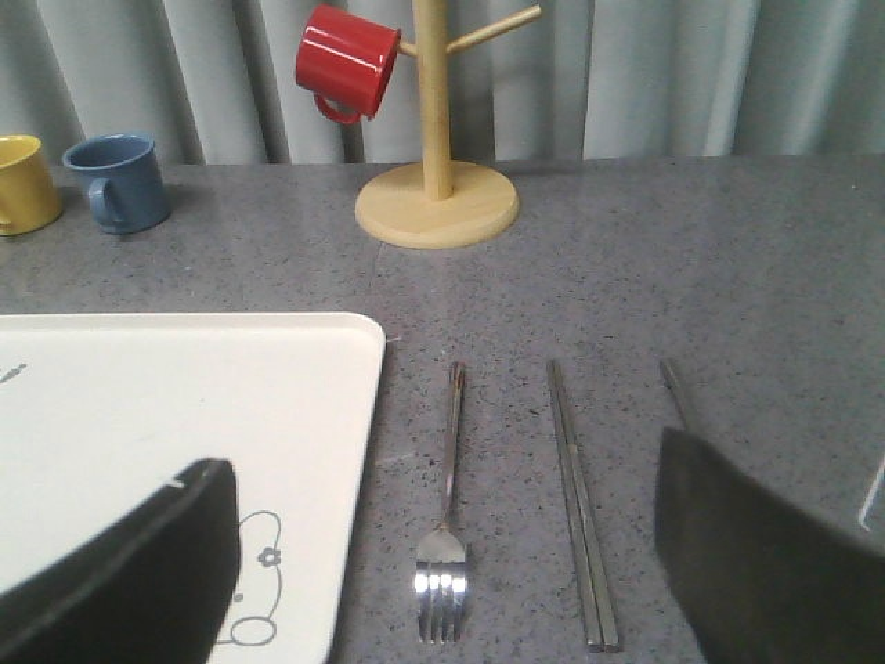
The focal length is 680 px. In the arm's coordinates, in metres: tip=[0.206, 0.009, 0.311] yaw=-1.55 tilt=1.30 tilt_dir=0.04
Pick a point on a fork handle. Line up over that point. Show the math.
Fork handle: at (457, 374)
Where the gripper would land: below the picture
Gap right in the picture ≈ -0.010 m
Gap up in the picture ≈ 0.257 m
Picture right, in the arm's axes = (cos(yaw), sin(yaw)) = (cos(-1.55), sin(-1.55)) = (0.021, -1.000)
Picture up, in the arm's axes = (-sin(yaw), cos(yaw)) = (1.000, 0.021)
Move = gap right × picture right + gap up × picture up = -0.010 × (0.021, -1.000) + 0.257 × (1.000, 0.021) = (0.257, 0.015) m
Goal = tip + move = (0.206, 0.009) + (0.257, 0.015) = (0.463, 0.024) m
Length of the move = √(0.257² + 0.015²) = 0.257 m
Lined up before the move (within 0.02 m)? 0.257 ≥ 0.02, so no
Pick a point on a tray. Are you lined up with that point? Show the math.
Tray: at (115, 400)
Where the gripper would land: below the picture
Gap right in the picture ≈ -0.225 m
Gap up in the picture ≈ 0.242 m
Picture right, in the arm's axes = (cos(yaw), sin(yaw)) = (cos(-1.55), sin(-1.55)) = (0.021, -1.000)
Picture up, in the arm's axes = (-sin(yaw), cos(yaw)) = (1.000, 0.021)
Move = gap right × picture right + gap up × picture up = -0.225 × (0.021, -1.000) + 0.242 × (1.000, 0.021) = (0.237, 0.230) m
Goal = tip + move = (0.206, 0.009) + (0.237, 0.230) = (0.443, 0.239) m
Length of the move = √(0.237² + 0.230²) = 0.330 m
Lined up (within 0.02 m)? 0.330 ≥ 0.02, so no
